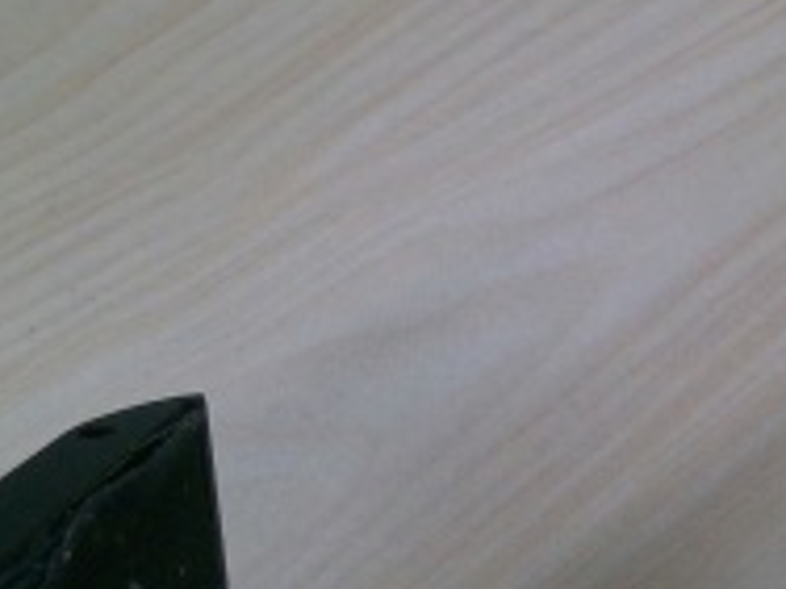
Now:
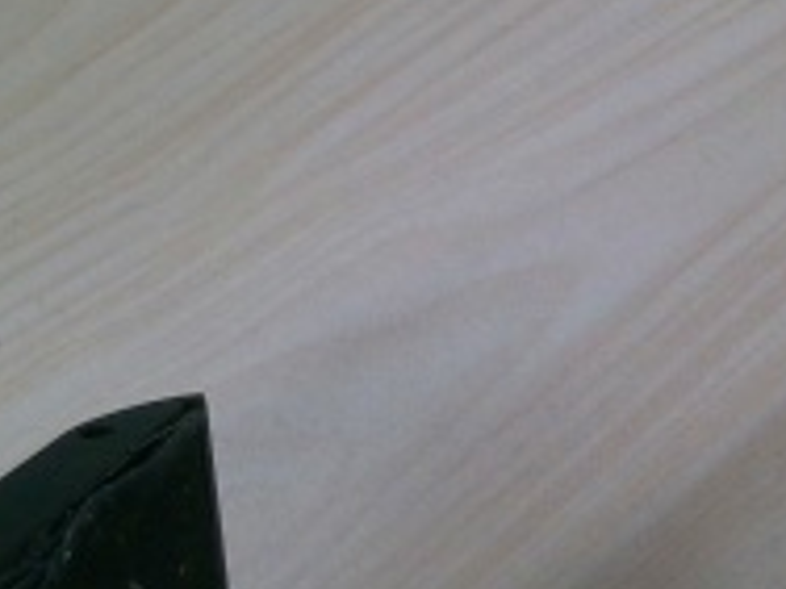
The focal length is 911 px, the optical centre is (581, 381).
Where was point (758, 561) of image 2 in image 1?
[778, 564]
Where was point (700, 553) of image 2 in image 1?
[720, 554]
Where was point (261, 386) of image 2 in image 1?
[289, 378]
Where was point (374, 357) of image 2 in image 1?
[401, 352]
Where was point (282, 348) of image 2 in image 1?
[310, 341]
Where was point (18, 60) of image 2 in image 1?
[56, 50]
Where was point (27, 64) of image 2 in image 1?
[64, 55]
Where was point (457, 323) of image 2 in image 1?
[484, 321]
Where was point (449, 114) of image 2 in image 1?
[480, 114]
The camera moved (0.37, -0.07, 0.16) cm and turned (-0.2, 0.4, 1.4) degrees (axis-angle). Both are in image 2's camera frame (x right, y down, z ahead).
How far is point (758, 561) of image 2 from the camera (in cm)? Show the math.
Same point in image 1: (778, 564)
Lens distortion: small
Corrected for the turn = (778, 564) rotated by (0.2, -0.4, -1.4) degrees = (776, 556)
Parallax in x = 776 - 758 = 18 px
Pixels from centre = 776 - 581 = 195 px
Depth = (focal length * move right - pixels from centre * move ahead) / parallax = (911 * 0.37 - 195 * 0.16) / 18 = (337.07 - 31.2) / 18 = 305.87 / 18 = 17.0 cm
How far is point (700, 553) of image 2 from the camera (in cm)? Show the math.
Same point in image 1: (720, 554)
Lens distortion: small
Corrected for the turn = (720, 554) rotated by (0.2, -0.4, -1.4) degrees = (718, 547)
Parallax in x = 718 - 700 = 18 px
Pixels from centre = 718 - 581 = 137 px
Depth = (focal length * move right - pixels from centre * move ahead) / parallax = (911 * 0.37 - 137 * 0.16) / 18 = (337.07 - 21.92) / 18 = 315.15 / 18 = 17.5 cm
